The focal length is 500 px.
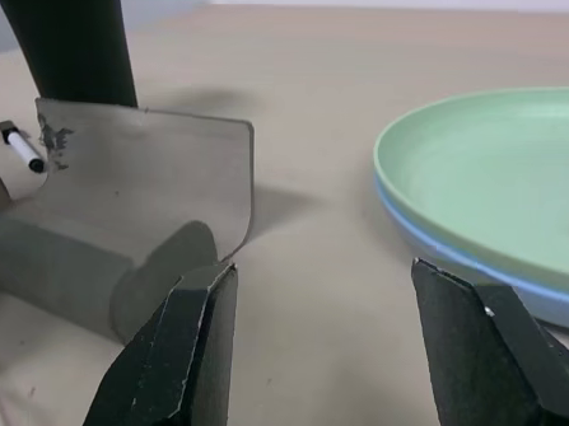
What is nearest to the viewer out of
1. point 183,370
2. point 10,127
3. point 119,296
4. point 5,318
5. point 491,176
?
point 183,370

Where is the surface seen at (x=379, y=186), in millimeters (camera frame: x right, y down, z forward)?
(37, -10, 199)

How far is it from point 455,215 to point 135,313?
136 mm

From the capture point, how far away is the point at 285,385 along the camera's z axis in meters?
0.151

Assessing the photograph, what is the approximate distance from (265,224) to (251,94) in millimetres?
206

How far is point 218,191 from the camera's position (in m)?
0.224

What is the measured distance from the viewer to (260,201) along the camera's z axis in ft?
0.817

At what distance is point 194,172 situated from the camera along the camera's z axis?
0.225 m

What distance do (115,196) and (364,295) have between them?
13.9cm

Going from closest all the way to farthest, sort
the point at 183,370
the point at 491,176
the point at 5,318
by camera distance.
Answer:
1. the point at 183,370
2. the point at 5,318
3. the point at 491,176

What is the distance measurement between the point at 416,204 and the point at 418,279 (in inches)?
4.61

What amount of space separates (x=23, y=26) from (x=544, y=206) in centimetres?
28.9

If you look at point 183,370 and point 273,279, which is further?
point 273,279

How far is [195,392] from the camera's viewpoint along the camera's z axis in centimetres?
6.4

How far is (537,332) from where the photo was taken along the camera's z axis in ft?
0.232

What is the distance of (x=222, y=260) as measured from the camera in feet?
0.677

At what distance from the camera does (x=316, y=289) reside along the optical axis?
19.1 cm

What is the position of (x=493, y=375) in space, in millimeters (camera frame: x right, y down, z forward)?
(29, 23, 71)

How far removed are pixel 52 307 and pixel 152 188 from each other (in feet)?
0.260

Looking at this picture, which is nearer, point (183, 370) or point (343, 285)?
point (183, 370)

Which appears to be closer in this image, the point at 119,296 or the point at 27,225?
the point at 119,296

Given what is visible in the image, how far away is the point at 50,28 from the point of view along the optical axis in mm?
284

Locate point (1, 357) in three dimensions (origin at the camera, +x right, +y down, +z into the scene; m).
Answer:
(-0.098, 0.050, 0.170)
